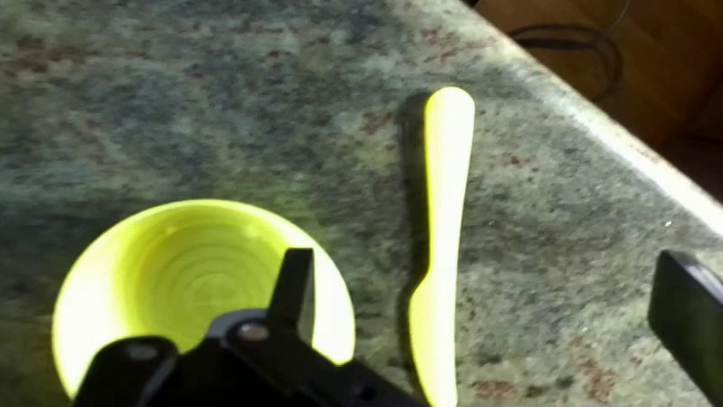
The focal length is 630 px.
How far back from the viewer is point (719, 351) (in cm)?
12.9

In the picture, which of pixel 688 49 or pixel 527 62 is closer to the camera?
pixel 527 62

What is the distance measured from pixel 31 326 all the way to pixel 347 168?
0.547ft

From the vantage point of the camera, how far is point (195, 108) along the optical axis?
0.934 ft

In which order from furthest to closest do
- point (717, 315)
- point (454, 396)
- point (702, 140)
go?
point (702, 140), point (454, 396), point (717, 315)

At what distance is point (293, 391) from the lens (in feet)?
0.309

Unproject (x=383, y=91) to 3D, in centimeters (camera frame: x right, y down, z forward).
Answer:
(1.1, -5.3, 29.7)

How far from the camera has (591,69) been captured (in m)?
1.248

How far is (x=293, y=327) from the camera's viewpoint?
12.2 centimetres

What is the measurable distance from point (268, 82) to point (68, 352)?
14.2 centimetres

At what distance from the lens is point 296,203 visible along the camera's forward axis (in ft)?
0.993

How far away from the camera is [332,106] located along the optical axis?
295mm

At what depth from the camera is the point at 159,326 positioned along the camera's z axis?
0.300 meters

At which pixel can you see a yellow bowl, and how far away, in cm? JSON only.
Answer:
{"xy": [205, 272], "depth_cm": 29.7}

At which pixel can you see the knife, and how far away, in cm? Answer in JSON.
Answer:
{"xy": [443, 239], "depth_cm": 31.6}

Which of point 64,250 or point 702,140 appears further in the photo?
point 702,140

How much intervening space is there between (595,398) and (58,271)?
11.52 inches

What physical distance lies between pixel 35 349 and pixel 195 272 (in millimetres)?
84

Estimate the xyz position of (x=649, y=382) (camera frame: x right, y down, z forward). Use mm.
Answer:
(166, 103, 359)
